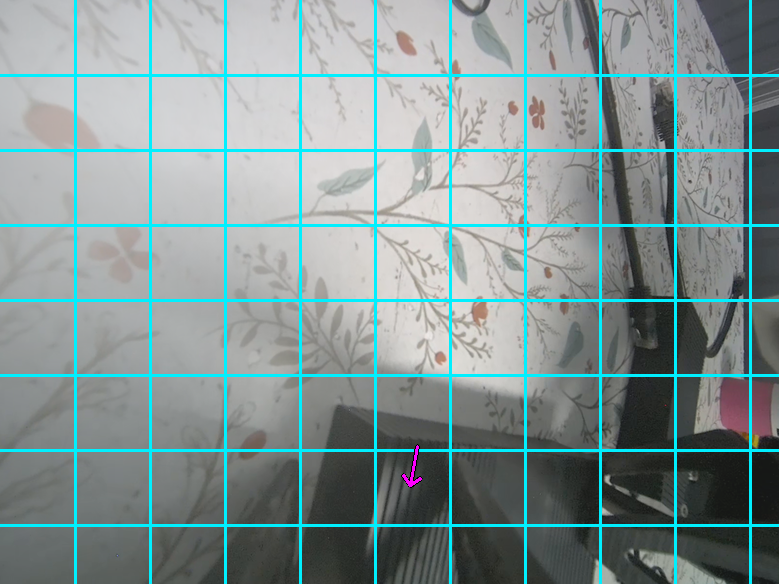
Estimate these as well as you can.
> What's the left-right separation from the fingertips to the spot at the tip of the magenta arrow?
1.1 cm to the right.
